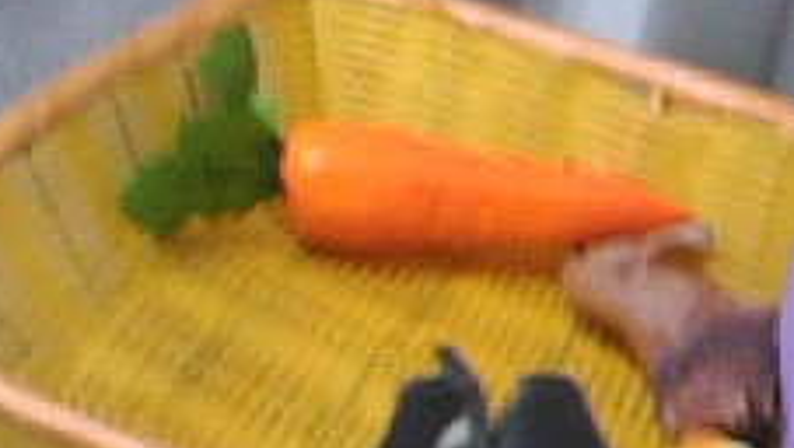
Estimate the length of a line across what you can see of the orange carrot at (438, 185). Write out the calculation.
Actual span ≈ 12.3 cm
Opposite edges: (285, 185), (648, 185)
Apparent span = 648 - 285 = 363 px
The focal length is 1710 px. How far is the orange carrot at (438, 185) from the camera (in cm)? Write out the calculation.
Distance from the camera = focal length * actual span / apparent span = 1710 * 12.3 / 363 = 57.9 cm
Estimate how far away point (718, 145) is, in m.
0.590
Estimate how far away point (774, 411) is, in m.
0.496
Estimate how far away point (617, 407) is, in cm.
52.4
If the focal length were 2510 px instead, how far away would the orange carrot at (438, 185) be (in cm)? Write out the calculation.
Distance from the camera = focal length * actual span / apparent span = 2510 * 12.3 / 363 = 85.0 cm
